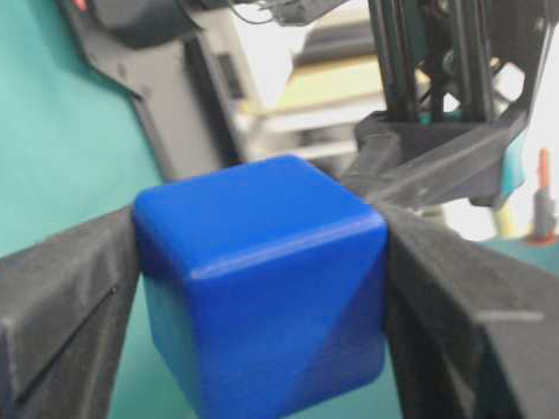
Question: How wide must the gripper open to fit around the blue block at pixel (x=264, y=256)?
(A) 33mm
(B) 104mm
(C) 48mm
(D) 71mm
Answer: (C) 48mm

